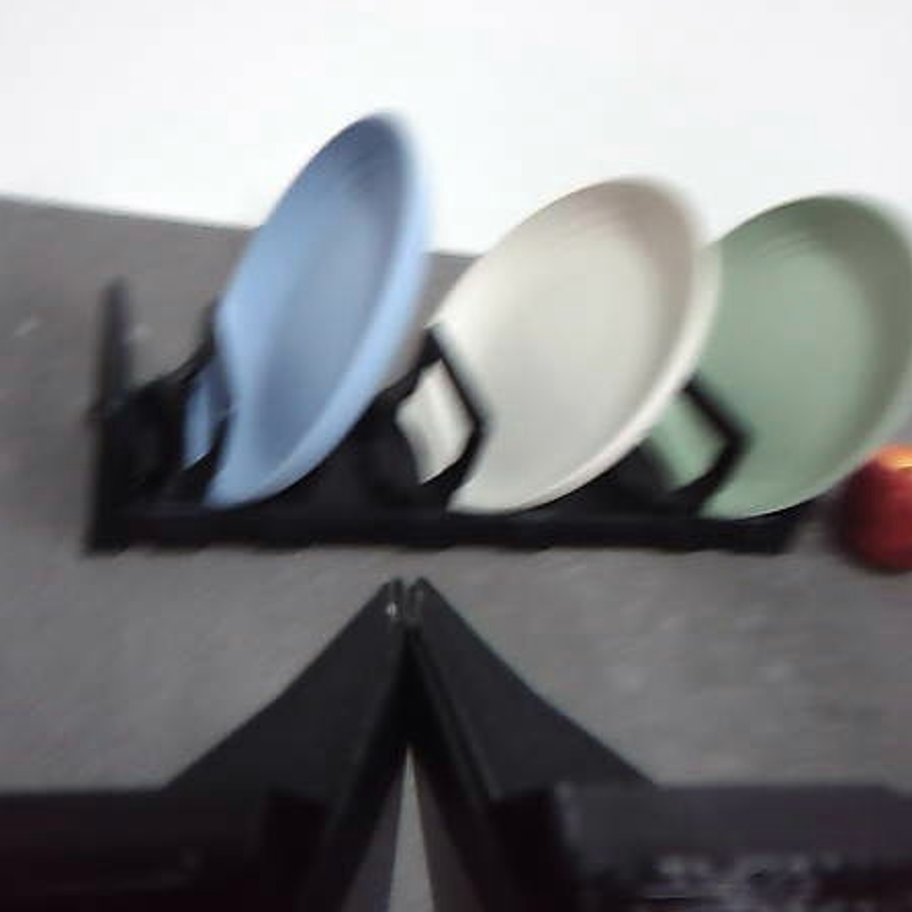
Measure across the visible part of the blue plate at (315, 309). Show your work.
True size ≈ 18.4 cm
Edges: (214, 504), (408, 141)
Apparent size = √((408 - 214)² + (504 - 141)²) = 412 px
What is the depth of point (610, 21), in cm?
76.1
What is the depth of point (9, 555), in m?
0.407
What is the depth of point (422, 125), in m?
0.765
